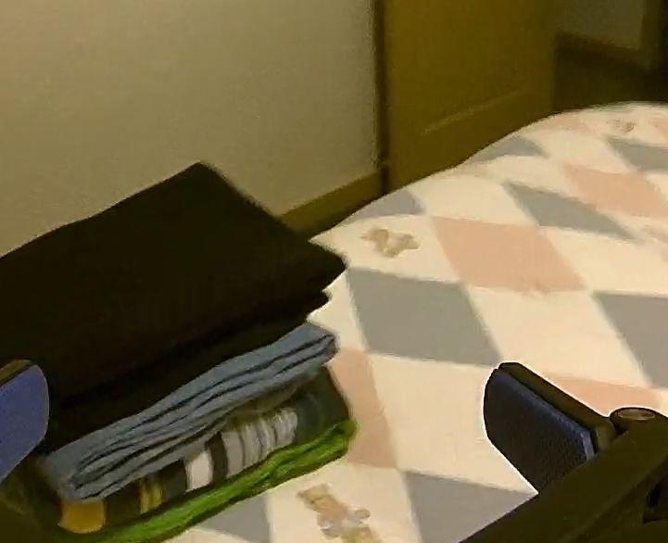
Operator: Range to the point at (532, 98)?
1: 10.79 metres 2: 2.44 metres 3: 22.70 metres 4: 5.13 metres
Robot: 2
Operator: What is the distance between the camera and the point at (430, 282)?
1: 0.76 metres 2: 1.23 metres
Robot: 1
Operator: Please determine how far apart the point at (17, 240) and the point at (29, 47) are.
1: 0.30 metres 2: 1.04 metres 3: 0.46 metres 4: 0.69 metres
Robot: 3
Operator: Looking at this photo, is the point at (122, 181) or the point at (436, 140) farther from where the picture was taken?
1: the point at (122, 181) 2: the point at (436, 140)
Robot: 2
Operator: What's the z-distance of the point at (110, 180) from the camera?
1: 1.62 metres 2: 8.59 metres 3: 2.82 metres 4: 4.92 metres
Robot: 1
Operator: how far away is the point at (436, 140) from the point at (110, 180)
1: 1.07 metres 2: 0.49 metres
Robot: 1
